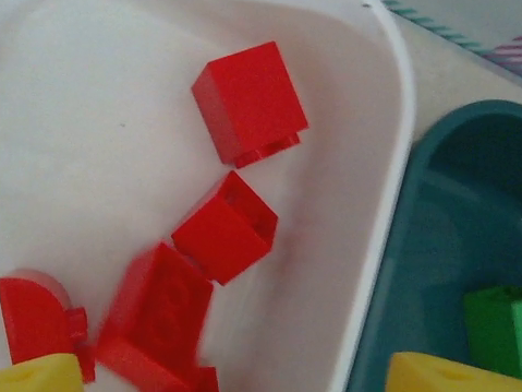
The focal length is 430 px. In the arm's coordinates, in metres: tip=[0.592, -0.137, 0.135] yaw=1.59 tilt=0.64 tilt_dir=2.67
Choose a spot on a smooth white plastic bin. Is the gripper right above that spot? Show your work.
Smooth white plastic bin: at (359, 224)
Where the gripper would land: (171, 327)
Offset right in the image ≈ 0.064 m
Offset up in the image ≈ 0.038 m
Image right, in the arm's axes = (cos(yaw), sin(yaw)) = (cos(1.59), sin(1.59)) = (-0.019, 1.000)
Image up, in the arm's axes = (-sin(yaw), cos(yaw)) = (-1.000, -0.019)
Move = offset right × image right + offset up × image up = 0.064 × (-0.019, 1.000) + 0.038 × (-1.000, -0.019) = (-0.039, 0.063) m
Target = tip + move = (0.592, -0.137) + (-0.039, 0.063) = (0.553, -0.074) m
Distance to move = √((-0.039)² + 0.063²) = 0.074 m
Lined up (within 0.02 m)? 0.074 ≥ 0.02, so no
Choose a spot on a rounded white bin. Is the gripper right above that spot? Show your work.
Rounded white bin: at (395, 160)
Where the gripper would land: (171, 327)
Offset right in the image ≈ 0.073 m
Offset up in the image ≈ 0.061 m
Image right, in the arm's axes = (cos(yaw), sin(yaw)) = (cos(1.59), sin(1.59)) = (-0.019, 1.000)
Image up, in the arm's axes = (-sin(yaw), cos(yaw)) = (-1.000, -0.019)
Move = offset right × image right + offset up × image up = 0.073 × (-0.019, 1.000) + 0.061 × (-1.000, -0.019) = (-0.062, 0.072) m
Target = tip + move = (0.592, -0.137) + (-0.062, 0.072) = (0.530, -0.065) m
Distance to move = √((-0.062)² + 0.072²) = 0.095 m
Lined up (within 0.02 m)? 0.095 ≥ 0.02, so no
